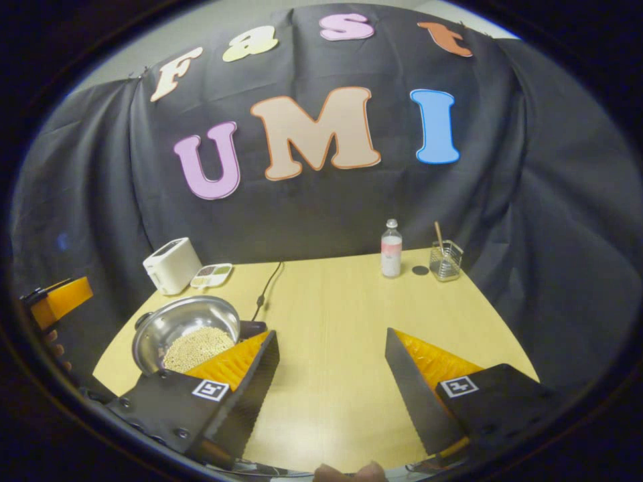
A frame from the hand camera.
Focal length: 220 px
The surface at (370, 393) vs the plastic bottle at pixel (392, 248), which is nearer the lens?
The surface at (370, 393) is closer.
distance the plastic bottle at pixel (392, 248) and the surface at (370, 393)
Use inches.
Roughly 17.4 inches in a straight line.
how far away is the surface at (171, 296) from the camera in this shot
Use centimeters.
61.6 centimeters, roughly.
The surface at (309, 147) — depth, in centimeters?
The camera is 62.3 centimeters from the surface at (309, 147).
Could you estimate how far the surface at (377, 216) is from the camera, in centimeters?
The surface at (377, 216) sits about 72.6 centimeters away.
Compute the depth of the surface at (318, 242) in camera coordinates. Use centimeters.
It's 78.1 centimeters away.
